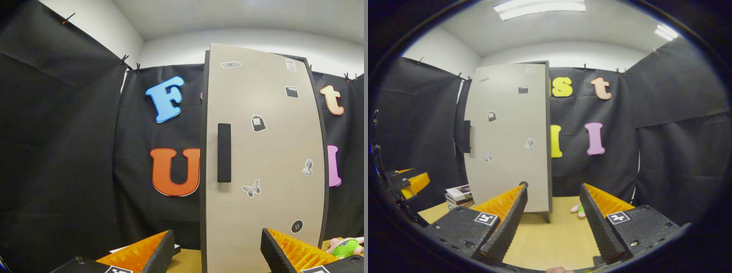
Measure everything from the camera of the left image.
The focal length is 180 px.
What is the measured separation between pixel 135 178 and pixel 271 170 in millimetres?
757

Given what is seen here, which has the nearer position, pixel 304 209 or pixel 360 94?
pixel 304 209

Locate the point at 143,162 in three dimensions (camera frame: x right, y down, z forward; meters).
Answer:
(-0.218, 0.158, 0.963)

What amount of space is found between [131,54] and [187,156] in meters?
1.724

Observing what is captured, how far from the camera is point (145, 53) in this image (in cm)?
197.3

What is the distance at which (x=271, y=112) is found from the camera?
16.46 inches

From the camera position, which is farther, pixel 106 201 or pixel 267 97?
pixel 106 201

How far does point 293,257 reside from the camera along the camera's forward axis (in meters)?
0.072

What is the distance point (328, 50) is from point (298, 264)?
2361 mm

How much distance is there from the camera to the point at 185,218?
2.634ft

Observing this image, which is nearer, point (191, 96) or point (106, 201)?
point (106, 201)

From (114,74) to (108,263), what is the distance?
1217mm

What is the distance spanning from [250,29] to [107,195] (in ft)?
7.902

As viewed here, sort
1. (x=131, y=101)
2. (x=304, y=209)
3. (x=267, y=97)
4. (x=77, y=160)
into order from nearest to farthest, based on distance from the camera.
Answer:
(x=304, y=209), (x=267, y=97), (x=77, y=160), (x=131, y=101)

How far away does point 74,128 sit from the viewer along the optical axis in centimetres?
81.4

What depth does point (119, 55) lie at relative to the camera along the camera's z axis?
1695 millimetres

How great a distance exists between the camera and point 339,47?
124.4 cm

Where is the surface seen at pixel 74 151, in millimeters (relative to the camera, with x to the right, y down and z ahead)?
(-566, 66, 795)

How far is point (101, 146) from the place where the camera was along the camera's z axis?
0.936 meters

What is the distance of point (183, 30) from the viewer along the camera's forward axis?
1.962 m

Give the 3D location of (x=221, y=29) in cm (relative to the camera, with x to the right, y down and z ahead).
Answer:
(39.8, -157.2, 183.6)

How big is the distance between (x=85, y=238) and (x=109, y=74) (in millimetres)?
1086

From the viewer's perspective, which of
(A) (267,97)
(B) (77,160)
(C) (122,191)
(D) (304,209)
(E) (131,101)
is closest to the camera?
(D) (304,209)
